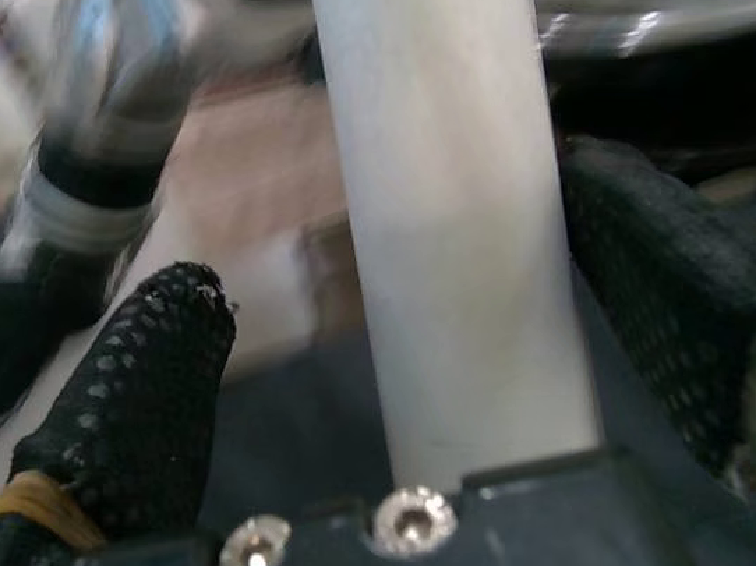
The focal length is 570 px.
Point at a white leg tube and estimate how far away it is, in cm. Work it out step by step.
Pixel: (424, 7)
Endpoints: (349, 200), (556, 168)
Size in pixels = sqrt((556 - 349)^2 + (200 - 168)^2) = 209 px
Physical size: about 3.2 cm
Distance = focal length * physical size / size in pixels = 570 * 3.2 / 209 = 8.7 cm
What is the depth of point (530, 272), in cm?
8.4
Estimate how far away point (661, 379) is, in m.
0.07
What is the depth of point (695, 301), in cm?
6.2
